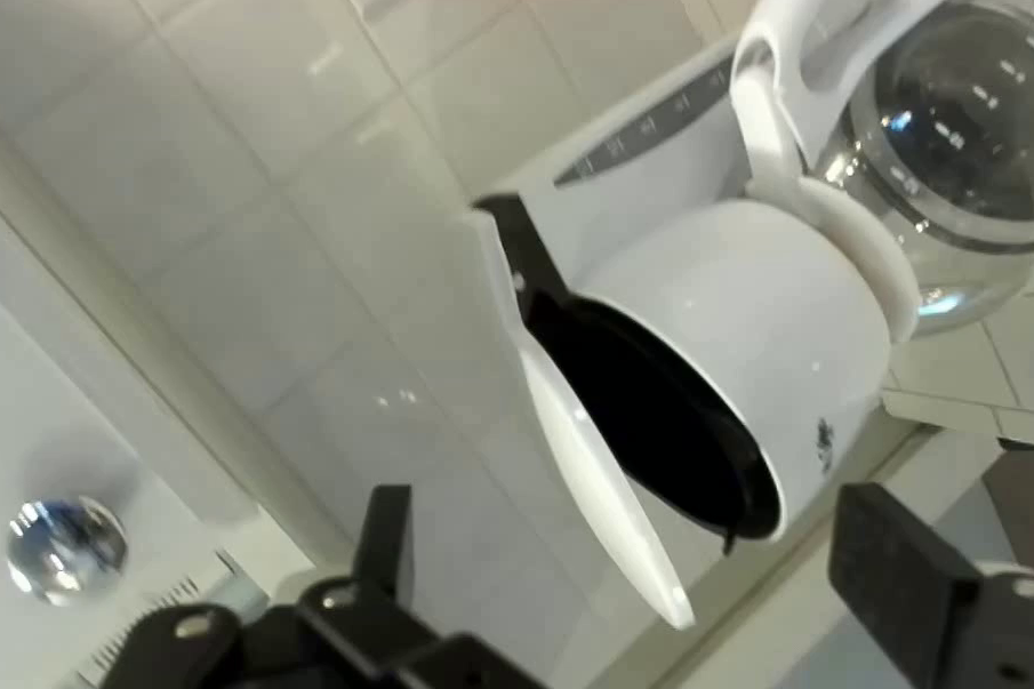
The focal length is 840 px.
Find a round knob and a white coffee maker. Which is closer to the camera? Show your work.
Round knob: pixel (66, 549), depth ≈ 23.8 cm
White coffee maker: pixel (748, 325), depth ≈ 32.8 cm
Comparison: 23.8 < 32.8
Closer to the camera: round knob
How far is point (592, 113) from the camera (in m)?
0.628
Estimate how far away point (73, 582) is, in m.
0.241
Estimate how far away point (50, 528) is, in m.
0.235
